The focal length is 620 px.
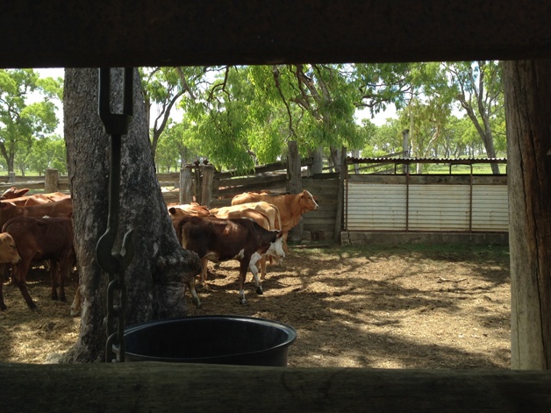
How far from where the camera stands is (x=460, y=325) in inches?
343

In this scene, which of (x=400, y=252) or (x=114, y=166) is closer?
(x=114, y=166)

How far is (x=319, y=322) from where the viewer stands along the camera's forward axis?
894 centimetres

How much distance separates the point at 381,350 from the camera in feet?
24.7

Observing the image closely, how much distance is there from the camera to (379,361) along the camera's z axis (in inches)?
277

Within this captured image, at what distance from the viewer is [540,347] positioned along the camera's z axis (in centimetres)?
419

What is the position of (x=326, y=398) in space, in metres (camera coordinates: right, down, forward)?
(0.12, 0.46, 1.49)

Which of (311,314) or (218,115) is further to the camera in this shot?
(218,115)

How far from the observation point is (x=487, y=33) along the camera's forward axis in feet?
3.99

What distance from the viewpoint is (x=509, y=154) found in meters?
4.37

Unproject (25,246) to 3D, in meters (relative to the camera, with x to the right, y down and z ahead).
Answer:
(-4.05, 0.65, 10.02)

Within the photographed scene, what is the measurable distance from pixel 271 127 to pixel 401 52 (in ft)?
55.9

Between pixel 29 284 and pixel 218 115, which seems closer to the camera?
pixel 29 284

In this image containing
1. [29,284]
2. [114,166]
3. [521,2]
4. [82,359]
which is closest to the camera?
[521,2]

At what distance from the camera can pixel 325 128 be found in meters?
14.6

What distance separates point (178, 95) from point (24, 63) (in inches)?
923

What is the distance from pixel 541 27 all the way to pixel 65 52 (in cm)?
93

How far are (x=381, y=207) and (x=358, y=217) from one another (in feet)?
2.21

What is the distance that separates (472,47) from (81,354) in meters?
5.80

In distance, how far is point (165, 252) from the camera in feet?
22.1

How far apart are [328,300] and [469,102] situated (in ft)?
63.9

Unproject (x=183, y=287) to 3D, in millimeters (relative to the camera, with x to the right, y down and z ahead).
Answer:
(-1003, 883, 6810)

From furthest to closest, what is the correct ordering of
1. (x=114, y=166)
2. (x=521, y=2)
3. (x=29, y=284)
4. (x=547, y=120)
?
(x=29, y=284)
(x=547, y=120)
(x=114, y=166)
(x=521, y=2)
